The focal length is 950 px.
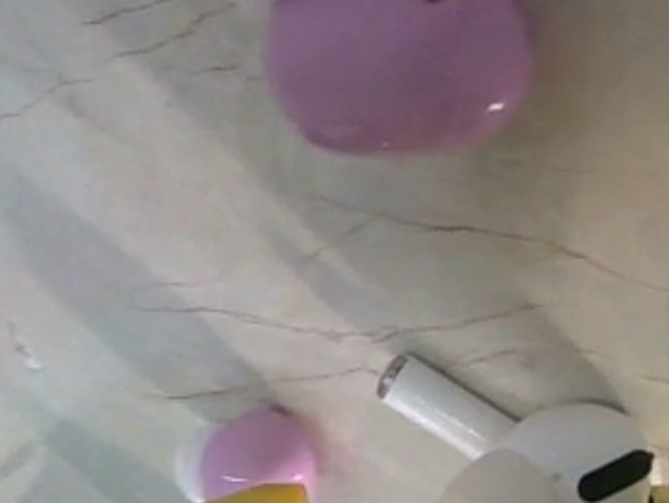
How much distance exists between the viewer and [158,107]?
109 millimetres

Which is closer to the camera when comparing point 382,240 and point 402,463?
point 382,240

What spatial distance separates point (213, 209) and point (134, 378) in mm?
53

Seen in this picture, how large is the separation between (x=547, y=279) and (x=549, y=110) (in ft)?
0.06

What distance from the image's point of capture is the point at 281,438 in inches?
5.22

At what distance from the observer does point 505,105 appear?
2.82 inches

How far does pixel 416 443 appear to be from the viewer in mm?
123

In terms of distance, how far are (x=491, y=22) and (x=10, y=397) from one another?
0.509 feet

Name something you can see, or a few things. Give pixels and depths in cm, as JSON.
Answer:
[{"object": "white stemmed earbud", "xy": [534, 494], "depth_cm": 9.3}]

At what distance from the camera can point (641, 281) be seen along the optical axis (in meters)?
0.08

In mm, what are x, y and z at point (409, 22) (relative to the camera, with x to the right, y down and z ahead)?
(5, -16, 66)

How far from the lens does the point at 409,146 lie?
0.07 metres

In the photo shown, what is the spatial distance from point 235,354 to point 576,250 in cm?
6.2

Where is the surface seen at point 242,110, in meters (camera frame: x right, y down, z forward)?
(-0.009, -0.015, 0.101)

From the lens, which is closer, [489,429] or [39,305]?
[489,429]

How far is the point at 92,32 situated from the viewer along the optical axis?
10.7 centimetres

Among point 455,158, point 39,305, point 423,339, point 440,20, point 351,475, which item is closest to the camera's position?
point 440,20

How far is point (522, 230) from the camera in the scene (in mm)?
88
